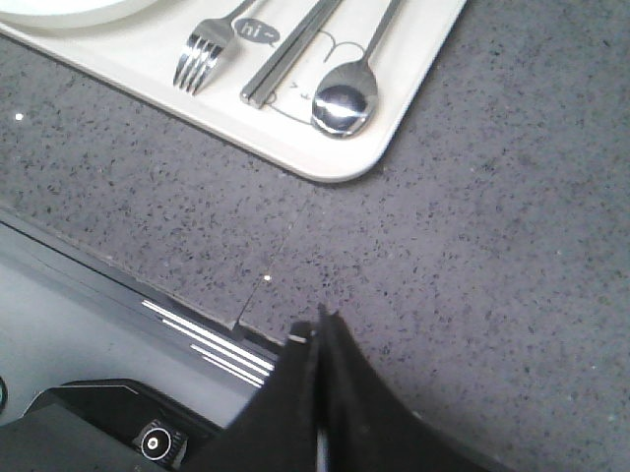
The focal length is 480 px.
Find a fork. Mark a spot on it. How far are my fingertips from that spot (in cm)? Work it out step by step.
Where the fingertips would meet: pixel (324, 357), depth ≈ 11.7 cm
Fork: pixel (213, 33), depth ≈ 29.8 cm
Ahead = object depth - fingertip depth = 29.8 - 11.7 = 18.1 cm
Right of the fingertips ≈ -6.3 cm
Down from the fingertips ≈ -14.9 cm
Straight-line distance = sqrt(ahead^2 + right^2 + down^2) = sqrt(18.1^2 + (-6.3)^2 + (-14.9)^2) = 24.3 cm
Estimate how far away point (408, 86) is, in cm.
30.1
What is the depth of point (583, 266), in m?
0.258
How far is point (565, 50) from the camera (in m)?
0.319
